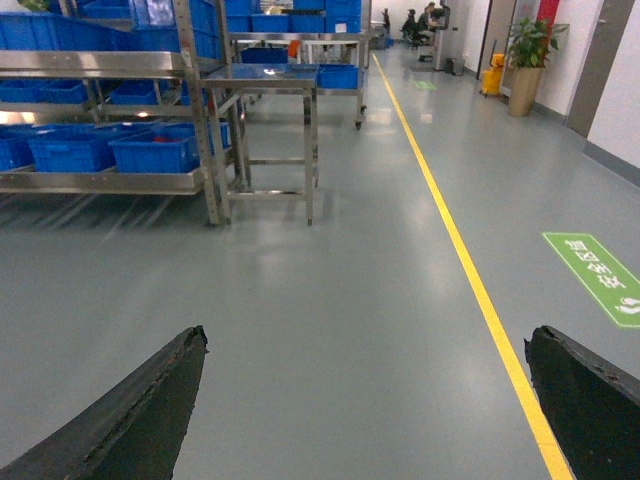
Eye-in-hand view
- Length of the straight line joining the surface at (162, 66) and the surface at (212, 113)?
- 0.32 m
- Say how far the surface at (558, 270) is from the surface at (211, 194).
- 1.78 m
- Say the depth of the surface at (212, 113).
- 1.98 m
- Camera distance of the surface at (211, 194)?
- 2.16 m
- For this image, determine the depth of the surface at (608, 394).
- 0.08 m
